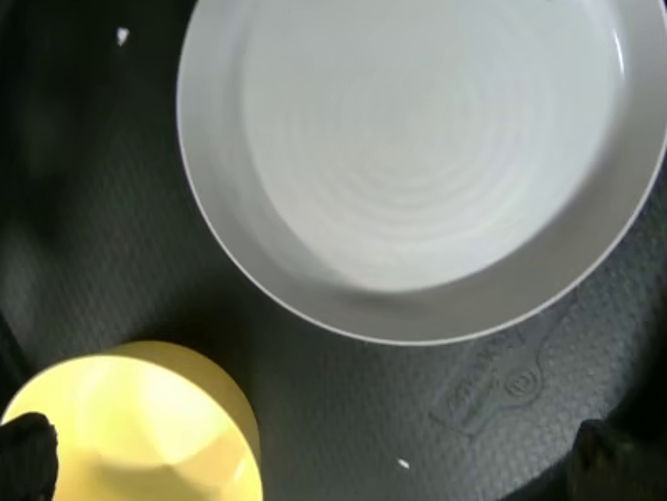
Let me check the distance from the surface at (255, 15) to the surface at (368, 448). Just about 20.4 cm.
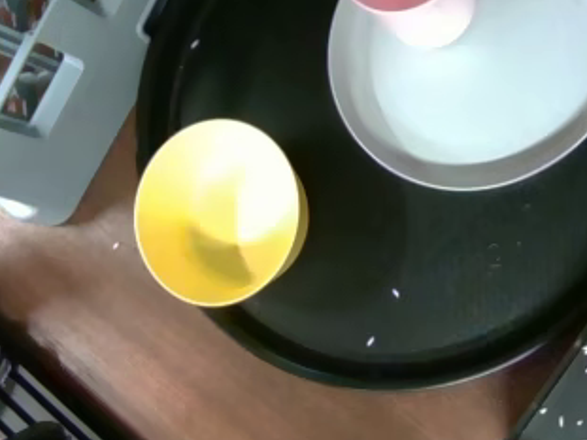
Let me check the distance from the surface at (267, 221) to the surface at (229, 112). Just about 8.8 cm.
